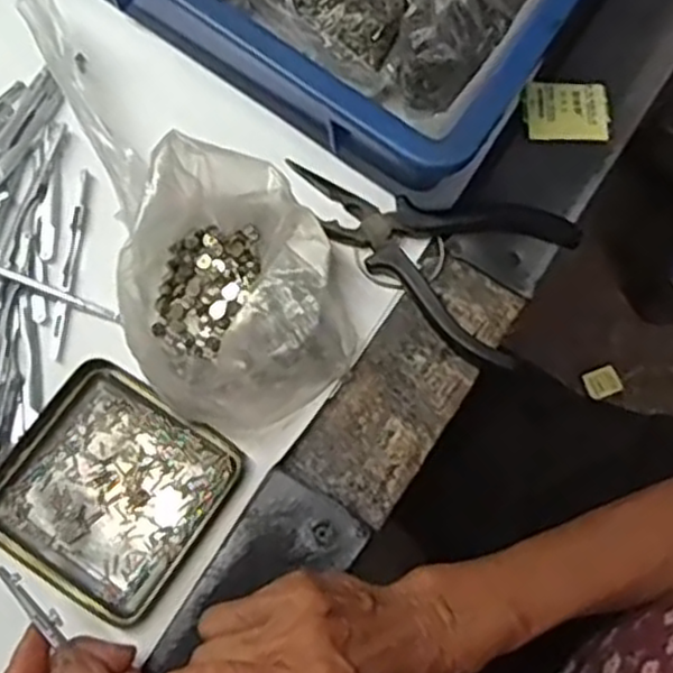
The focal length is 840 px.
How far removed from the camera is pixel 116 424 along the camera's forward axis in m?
0.409

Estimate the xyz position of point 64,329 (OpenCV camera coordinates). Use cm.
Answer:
(-13.8, -0.4, 42.3)

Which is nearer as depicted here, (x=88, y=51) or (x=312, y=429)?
(x=312, y=429)

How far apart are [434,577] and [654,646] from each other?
0.096 metres

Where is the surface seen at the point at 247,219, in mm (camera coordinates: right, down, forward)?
(-46, -60, 430)

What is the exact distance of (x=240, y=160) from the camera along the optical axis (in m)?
0.392

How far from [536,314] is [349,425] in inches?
31.03

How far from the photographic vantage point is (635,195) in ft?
3.894

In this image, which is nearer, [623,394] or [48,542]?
[48,542]

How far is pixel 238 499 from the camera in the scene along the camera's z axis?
0.394 meters

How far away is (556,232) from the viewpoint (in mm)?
429

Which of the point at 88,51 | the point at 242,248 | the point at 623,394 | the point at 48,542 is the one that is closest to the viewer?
the point at 48,542

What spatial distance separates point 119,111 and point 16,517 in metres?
0.228

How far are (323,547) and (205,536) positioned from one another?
0.056 metres

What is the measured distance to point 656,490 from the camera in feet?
1.319

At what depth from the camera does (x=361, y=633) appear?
0.337 m

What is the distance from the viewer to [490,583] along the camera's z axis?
37.2 cm

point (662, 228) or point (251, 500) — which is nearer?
point (251, 500)

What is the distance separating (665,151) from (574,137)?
824 mm

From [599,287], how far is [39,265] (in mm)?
899

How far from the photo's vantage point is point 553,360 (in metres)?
1.132

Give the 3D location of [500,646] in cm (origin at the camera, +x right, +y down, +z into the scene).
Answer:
(7.2, 13.5, 36.3)

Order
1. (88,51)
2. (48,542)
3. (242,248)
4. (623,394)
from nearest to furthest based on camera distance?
(48,542) < (242,248) < (88,51) < (623,394)
